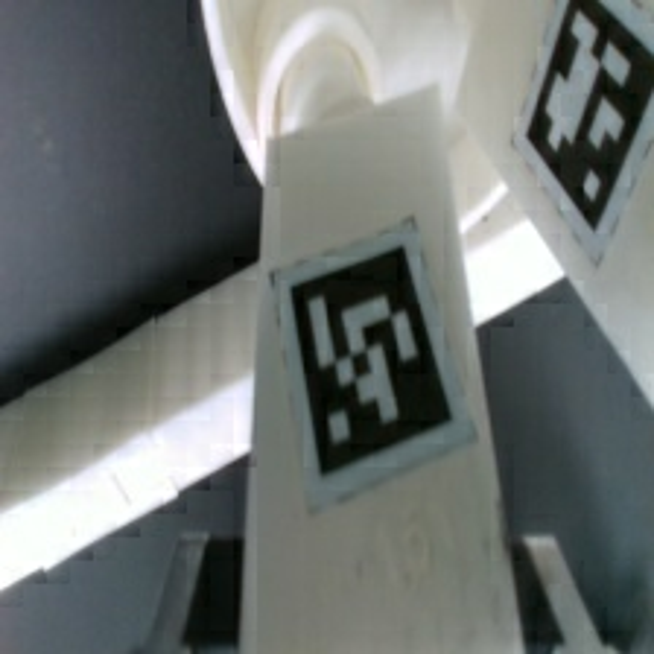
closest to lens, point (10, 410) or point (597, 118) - Point (597, 118).
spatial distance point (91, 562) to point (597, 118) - 21.9cm.
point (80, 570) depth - 21.2cm.
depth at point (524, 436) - 24.0cm.
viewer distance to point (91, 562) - 21.2cm.
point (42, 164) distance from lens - 13.6cm.
